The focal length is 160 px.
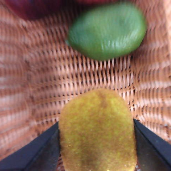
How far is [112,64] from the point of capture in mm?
218

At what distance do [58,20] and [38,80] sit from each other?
0.083 m

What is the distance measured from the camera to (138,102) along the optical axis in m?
0.213

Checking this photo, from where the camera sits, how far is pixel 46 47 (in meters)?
0.220

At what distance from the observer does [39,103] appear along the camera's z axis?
22.4cm

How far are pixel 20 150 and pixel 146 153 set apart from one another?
6.8 centimetres

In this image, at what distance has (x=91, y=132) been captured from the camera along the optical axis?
0.097 meters

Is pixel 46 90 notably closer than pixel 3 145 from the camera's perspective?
No

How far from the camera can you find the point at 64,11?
21.5 centimetres

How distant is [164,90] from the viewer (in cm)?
17.3

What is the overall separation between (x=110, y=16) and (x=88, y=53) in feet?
0.146

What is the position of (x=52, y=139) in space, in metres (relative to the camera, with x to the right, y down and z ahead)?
(-0.020, 0.032, 0.099)

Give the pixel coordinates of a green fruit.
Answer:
[107, 31]

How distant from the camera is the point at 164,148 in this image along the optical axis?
0.257 feet

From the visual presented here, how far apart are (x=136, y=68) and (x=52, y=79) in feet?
0.371

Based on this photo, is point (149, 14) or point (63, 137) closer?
point (63, 137)

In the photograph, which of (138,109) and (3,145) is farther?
(138,109)

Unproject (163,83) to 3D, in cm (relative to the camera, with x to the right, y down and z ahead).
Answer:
(8.6, -0.3, 17.3)
